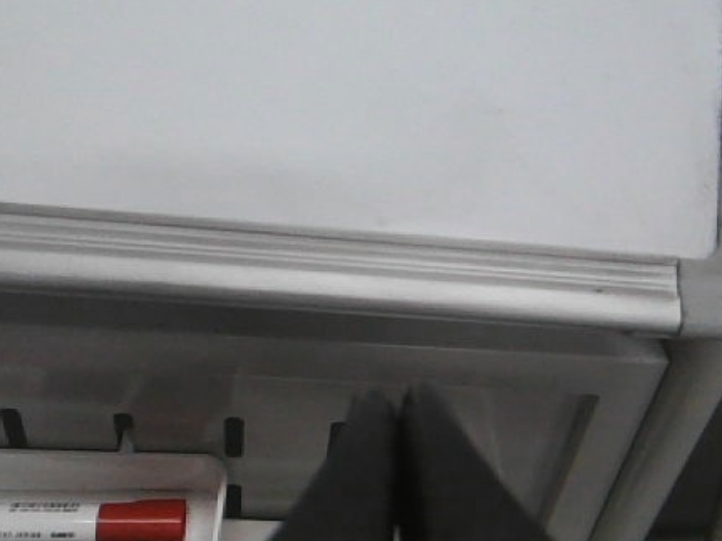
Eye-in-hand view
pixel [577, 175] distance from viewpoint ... 20.9 centimeters
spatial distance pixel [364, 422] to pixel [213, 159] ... 11.9 centimeters
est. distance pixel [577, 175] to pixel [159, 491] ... 21.1 centimeters
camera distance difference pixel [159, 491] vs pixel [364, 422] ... 22.8 centimeters
